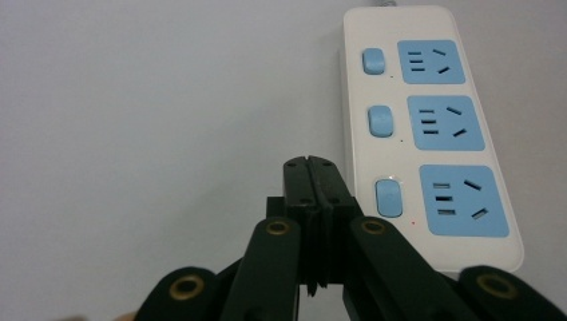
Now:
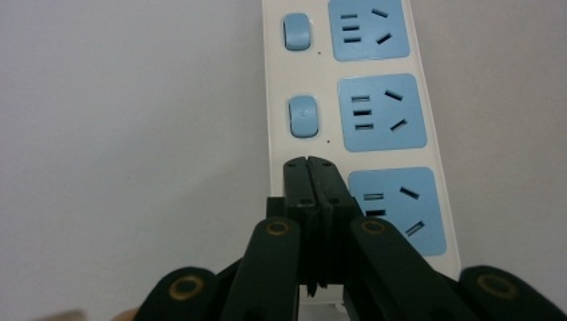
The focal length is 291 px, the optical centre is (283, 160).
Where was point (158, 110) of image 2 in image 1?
[248, 116]
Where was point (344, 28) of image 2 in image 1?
[411, 61]
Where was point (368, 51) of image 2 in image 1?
[431, 78]
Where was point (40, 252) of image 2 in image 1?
[140, 219]
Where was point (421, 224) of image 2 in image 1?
[485, 210]
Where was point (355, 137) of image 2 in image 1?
[423, 139]
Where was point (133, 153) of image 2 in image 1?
[225, 147]
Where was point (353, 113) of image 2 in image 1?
[421, 121]
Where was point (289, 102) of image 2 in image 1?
[369, 109]
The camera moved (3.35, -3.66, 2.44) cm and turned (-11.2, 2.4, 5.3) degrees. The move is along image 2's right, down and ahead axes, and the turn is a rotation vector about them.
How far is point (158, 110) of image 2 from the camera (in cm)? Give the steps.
In image 1: (248, 116)
Lens distortion: small
Corrected for the turn = (248, 116) rotated by (11.2, -2.4, -5.3) degrees = (227, 59)
Shift in x = 227 − 158 = 69 px
Pixels from centre = 227 − 283 = -56 px
Depth = (focal length × move right − pixels from centre × move ahead) ÷ shift = (291 × 3.35 − (-56) × 2.44) ÷ 69 = (974.85 − (-136.64)) ÷ 69 = 1111.49 ÷ 69 = 16.1 cm
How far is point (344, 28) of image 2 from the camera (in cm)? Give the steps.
In image 1: (411, 61)
Lens distortion: small
Corrected for the turn = (411, 61) rotated by (11.2, -2.4, -5.3) degrees = (395, -18)
Shift in x = 395 − 344 = 51 px
Pixels from centre = 395 − 283 = 112 px
Depth = (focal length × move right − pixels from centre × move ahead) ÷ shift = (291 × 3.35 − 112 × 2.44) ÷ 51 = (974.85 − 273.28) ÷ 51 = 701.57 ÷ 51 = 13.8 cm
